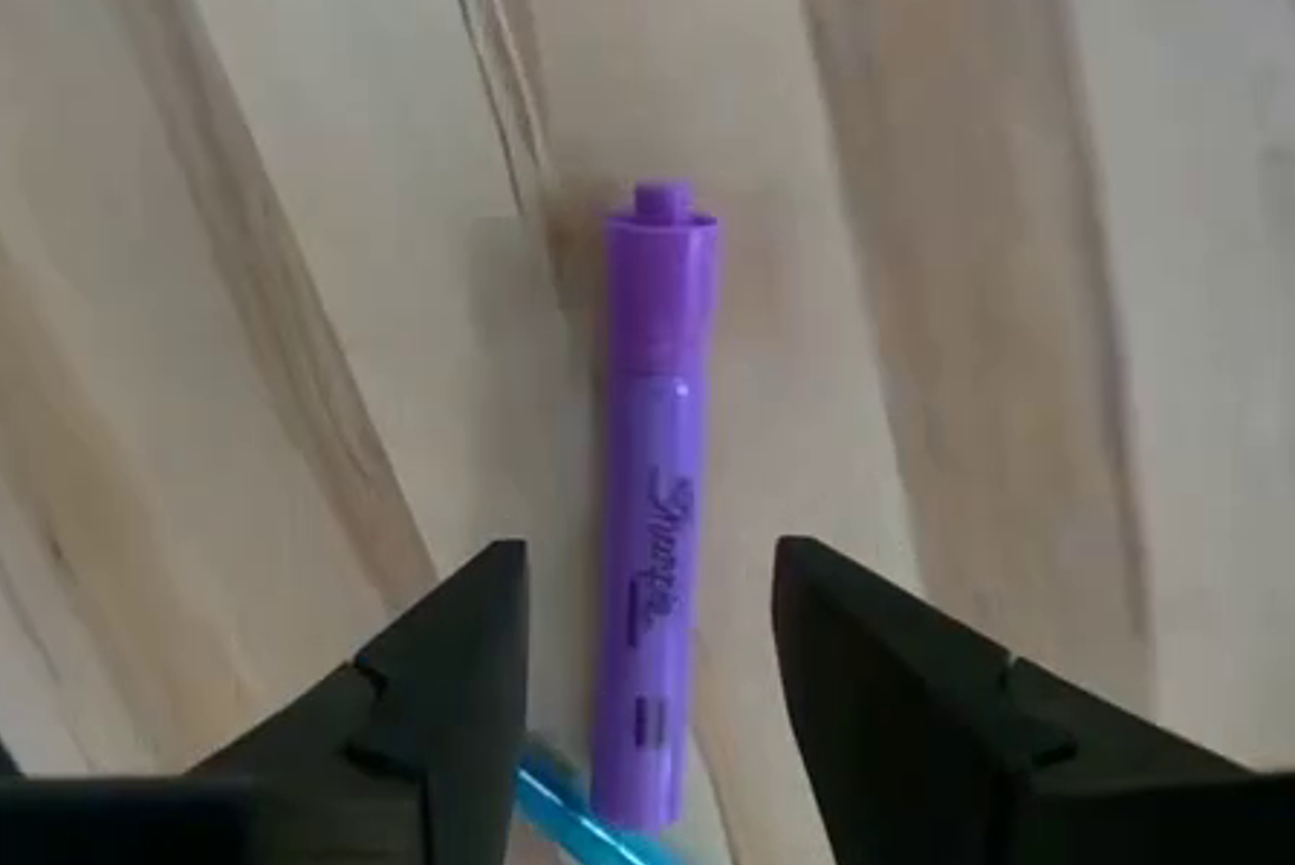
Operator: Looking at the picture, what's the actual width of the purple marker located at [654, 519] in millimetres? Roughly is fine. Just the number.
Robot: 17
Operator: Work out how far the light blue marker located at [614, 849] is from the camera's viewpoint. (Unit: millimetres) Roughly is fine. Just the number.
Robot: 190
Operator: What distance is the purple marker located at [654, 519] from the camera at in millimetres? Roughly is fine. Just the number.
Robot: 158
